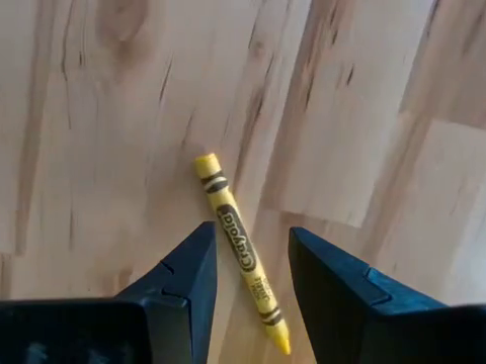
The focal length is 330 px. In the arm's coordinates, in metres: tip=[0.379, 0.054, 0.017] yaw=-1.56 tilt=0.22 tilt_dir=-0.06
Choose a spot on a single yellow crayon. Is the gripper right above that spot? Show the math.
Single yellow crayon: at (240, 249)
Spot straight below the gripper: (255, 219)
Offset right in the image ≈ -0.006 m
Offset up in the image ≈ -0.012 m
Image right, in the arm's axes = (cos(yaw), sin(yaw)) = (cos(-1.56), sin(-1.56)) = (0.011, -1.000)
Image up, in the arm's axes = (-sin(yaw), cos(yaw)) = (1.000, 0.011)
Move = offset right · image right + offset up · image up = -0.006 · (0.011, -1.000) + (-0.012) · (1.000, 0.011) = (-0.012, 0.006) m
New position = tip + move = (0.379, 0.054) + (-0.012, 0.006) = (0.367, 0.060) m
Length of the move = √((-0.012)² + 0.006²) = 0.013 m
Lined up (within 0.02 m)? 0.013 < 0.02, so yes
